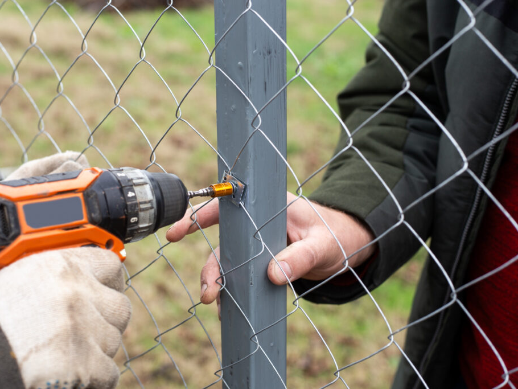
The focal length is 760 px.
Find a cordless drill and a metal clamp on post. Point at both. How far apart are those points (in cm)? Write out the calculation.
Cordless drill: at (66, 214), depth ≈ 61.7 cm
Metal clamp on post: at (237, 190), depth ≈ 63.6 cm
Difference in the image plane ≈ 14.0 cm
Depth difference = 63.6 - 61.7 = 1.9 cm
Straight-line distance = sqrt(difference in the image plane^2 + depth difference^2) = sqrt(14.0^2 + 1.9^2) = 14.1 cm
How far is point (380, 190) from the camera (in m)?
0.729
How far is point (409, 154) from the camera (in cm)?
78.1
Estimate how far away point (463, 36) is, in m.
0.687
